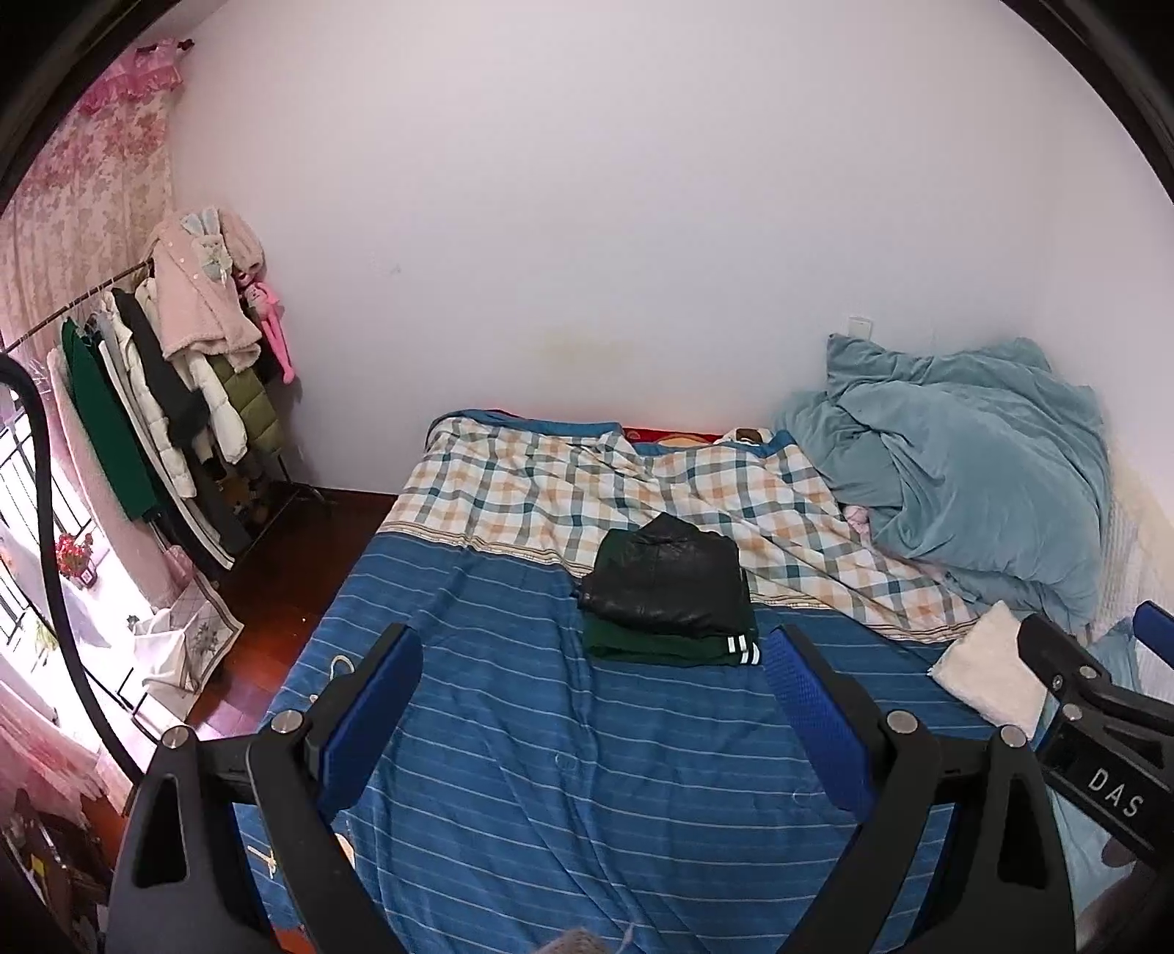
Input: Width across the folded black leather-look garment seen at (672, 580), please.
Output: I'd say 11.9 in.
Input: Identify whichever of the bed seen at (514, 771) and the folded black leather-look garment seen at (672, 580) lies farther from the camera.
Output: The folded black leather-look garment is more distant.
Input: What is the direct line distance between the folded black leather-look garment seen at (672, 580) and the bed seen at (514, 771)?
Output: Straight line: 19.0 in.
